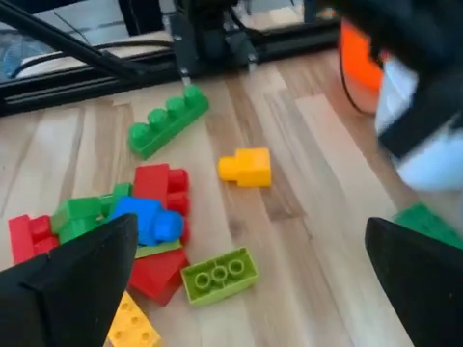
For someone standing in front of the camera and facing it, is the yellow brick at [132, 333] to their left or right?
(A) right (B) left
(A) right
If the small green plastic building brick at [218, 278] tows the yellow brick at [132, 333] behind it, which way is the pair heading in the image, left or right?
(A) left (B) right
(B) right
